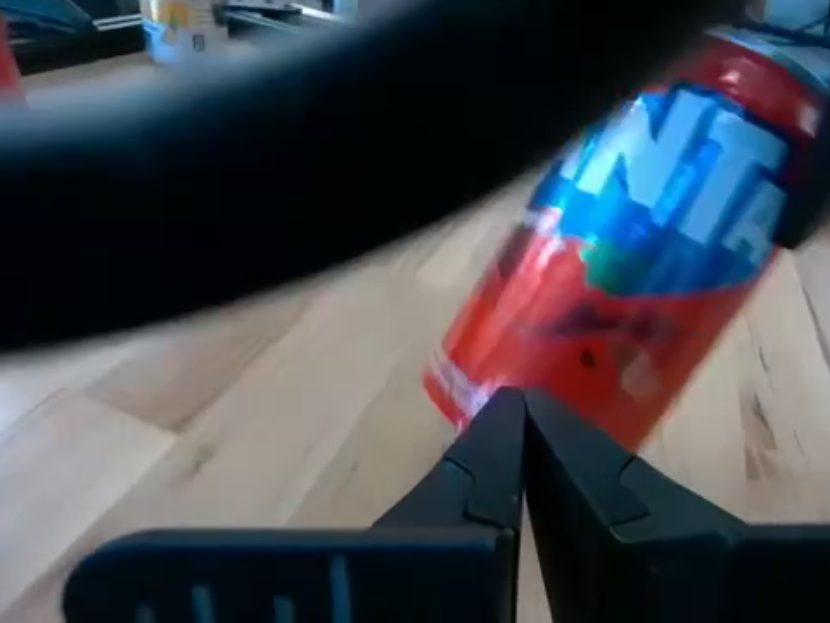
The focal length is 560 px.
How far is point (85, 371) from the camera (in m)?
0.18
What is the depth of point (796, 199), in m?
0.12
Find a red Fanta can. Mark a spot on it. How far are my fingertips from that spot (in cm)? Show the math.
Where the fingertips would meet: pixel (524, 415), depth ≈ 11.0 cm
Red Fanta can: pixel (625, 274), depth ≈ 12.9 cm
Forward = object depth - fingertip depth = 12.9 - 11.0 = 1.9 cm
Right of the fingertips ≈ 2.5 cm
Down from the fingertips ≈ -2.9 cm
Distance = √(forward² + right² + down²) = √(1.9² + 2.5² + (-2.9)²) = 4.3 cm
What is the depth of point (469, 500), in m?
0.06
